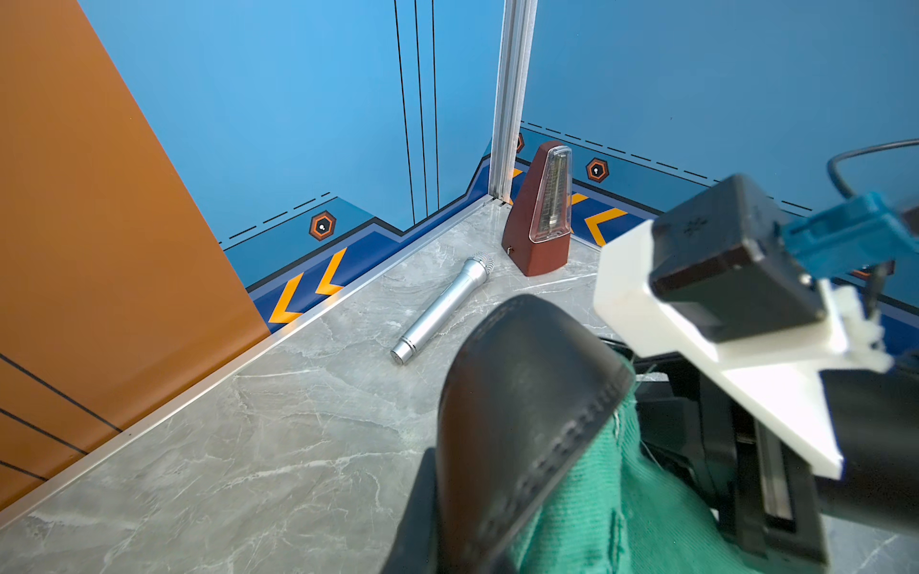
sideways move to the silver microphone seen at (x=443, y=312) = 1.0 cm to the left
the silver microphone seen at (x=443, y=312) range from camera = 49.8 cm
